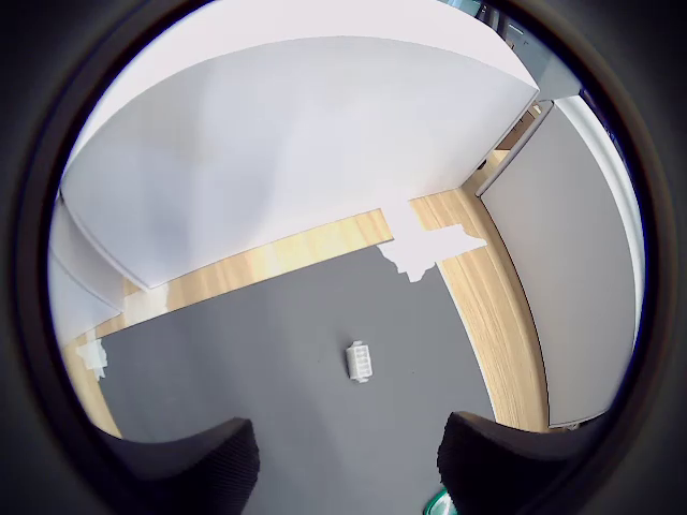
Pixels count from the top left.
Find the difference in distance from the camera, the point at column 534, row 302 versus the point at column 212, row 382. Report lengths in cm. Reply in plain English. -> 7.3 centimeters.
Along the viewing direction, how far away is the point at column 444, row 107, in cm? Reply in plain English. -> Approximately 16.1 centimeters.
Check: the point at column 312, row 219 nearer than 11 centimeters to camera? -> no
